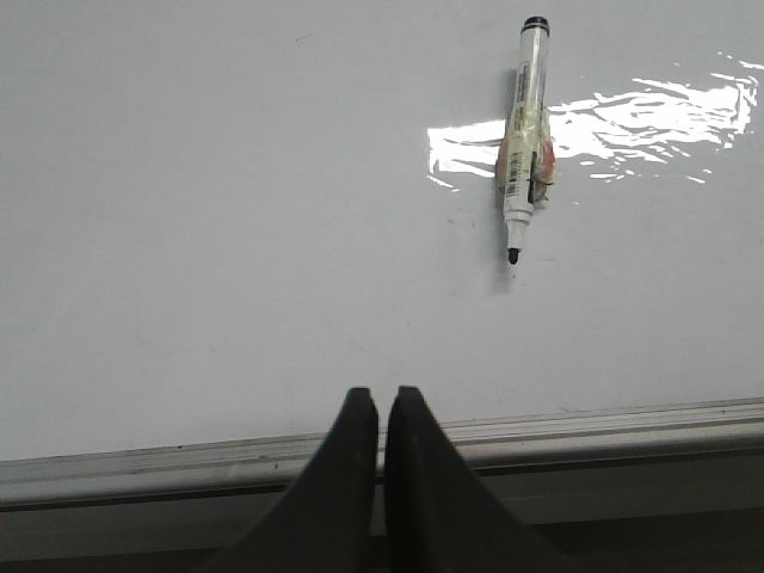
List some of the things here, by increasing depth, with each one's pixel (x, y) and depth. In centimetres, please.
1. white marker pen: [521, 147]; 30.1 cm
2. crumpled plastic wrapper: [529, 134]; 30.2 cm

